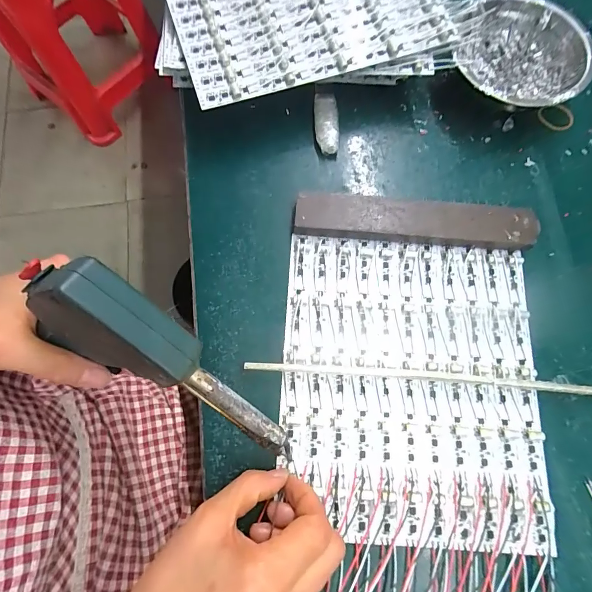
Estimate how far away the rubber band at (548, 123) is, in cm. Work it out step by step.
Edge pixels: (537, 118), (574, 118)
Actual size ≈ 3.5 cm
Size in the image = 574 - 537 = 37 px
Focal length ≈ 350 px
Depth = focal length * actual size / size in the image = 350 * 3.5 / 37 = 33.1 cm
